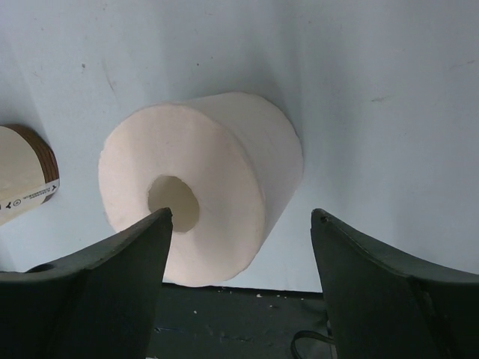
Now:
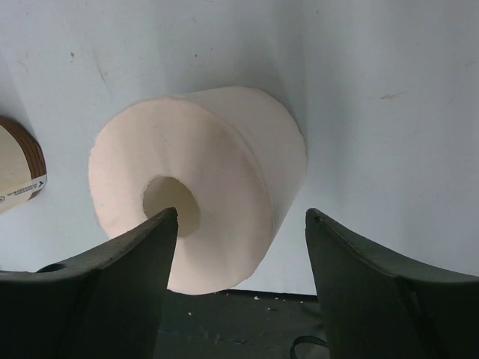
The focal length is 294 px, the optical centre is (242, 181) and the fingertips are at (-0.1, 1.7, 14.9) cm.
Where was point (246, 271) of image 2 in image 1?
[243, 262]
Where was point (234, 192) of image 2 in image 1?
[230, 189]
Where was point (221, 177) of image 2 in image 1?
[218, 176]
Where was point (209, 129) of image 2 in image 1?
[208, 132]
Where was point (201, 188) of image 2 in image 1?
[201, 187]
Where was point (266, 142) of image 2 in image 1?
[261, 144]
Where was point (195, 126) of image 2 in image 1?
[195, 129]
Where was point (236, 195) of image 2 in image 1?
[232, 193]
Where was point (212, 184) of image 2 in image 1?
[210, 182]
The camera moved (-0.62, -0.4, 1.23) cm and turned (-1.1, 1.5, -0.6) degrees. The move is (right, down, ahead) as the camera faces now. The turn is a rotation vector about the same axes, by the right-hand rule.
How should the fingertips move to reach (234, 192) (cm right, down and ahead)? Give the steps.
In image 1: (230, 189)
Lens distortion: small
Corrected for the turn = (230, 189) rotated by (1.1, -1.5, 0.6) degrees = (222, 183)
Parallax in x = 222 − 234 = -12 px
Pixels from centre = 222 − 242 = -20 px
Depth = (focal length × move right − pixels from centre × move ahead) / parallax = (294 × (-0.62) − (-20) × 1.23) / (-12) = (-182.28 − (-24.6)) / (-12) = -157.68 / (-12) = 13.1 cm
Right of the camera = (x − centre x) × depth / focal length = (234 − 242) × 13.1 / 294 = -0.4 cm
Down from the camera = (y − centre y) × depth / focal length = (192 − 181) × 13.1 / 294 = 0.5 cm
From the fingertips = (right, down, depth) − fingertips = (-0.4, 0.5, 13.1) − (-0.1, 1.7, 14.9) = (-0.3, -1.2, -1.8) cm
If I closed now, would that point be between the fingertips? no
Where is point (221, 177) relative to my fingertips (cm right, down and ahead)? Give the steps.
In image 1: (218, 176)
Lens distortion: small
Corrected for the turn = (218, 176) rotated by (1.1, -1.5, 0.6) degrees = (210, 170)
Parallax in x = 210 − 221 = -11 px
Pixels from centre = 210 − 242 = -32 px
Depth = (focal length × move right − pixels from centre × move ahead) / parallax = (294 × (-0.62) − (-32) × 1.23) / (-11) = (-182.28 − (-39.36)) / (-11) = -142.92 / (-11) = 13.0 cm
Right of the camera = (x − centre x) × depth / focal length = (221 − 242) × 13.0 / 294 = -0.9 cm
Down from the camera = (y − centre y) × depth / focal length = (177 − 181) × 13.0 / 294 = -0.2 cm
From the fingertips = (right, down, depth) − fingertips = (-0.9, -0.2, 13.0) − (-0.1, 1.7, 14.9) = (-0.8, -1.9, -1.9) cm
If I closed now, would that point be between the fingertips? no
